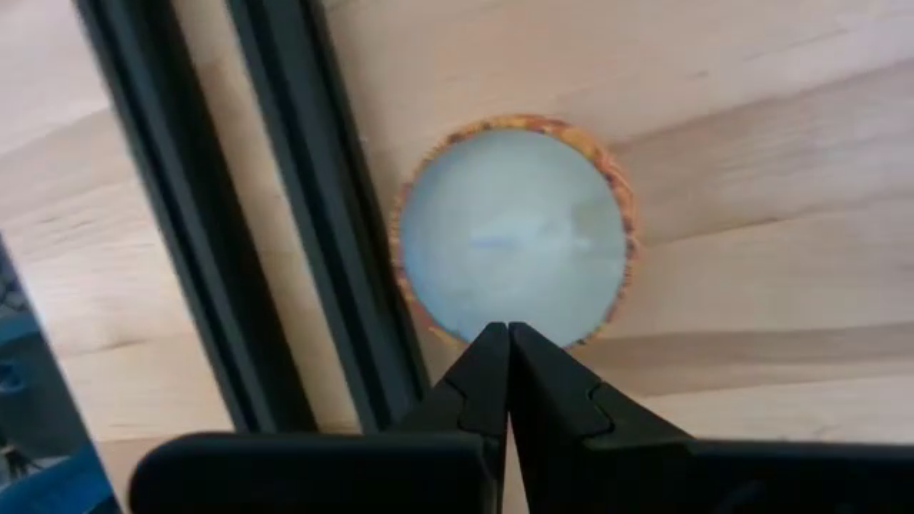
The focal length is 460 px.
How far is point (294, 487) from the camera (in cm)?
3.6
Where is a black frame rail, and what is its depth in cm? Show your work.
Pixel: (132, 27)
Endpoints: (161, 227), (236, 200)
Span in the image = sqrt((236 - 161)^2 + (227 - 200)^2) = 80 px
True span ≈ 2.9 cm
Distance = focal length * true span / span in the image = 460 * 2.9 / 80 = 16.7 cm
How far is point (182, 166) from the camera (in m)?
0.163
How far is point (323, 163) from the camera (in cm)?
14.6
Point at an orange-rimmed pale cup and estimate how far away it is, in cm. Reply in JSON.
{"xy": [493, 187], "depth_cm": 12.9}
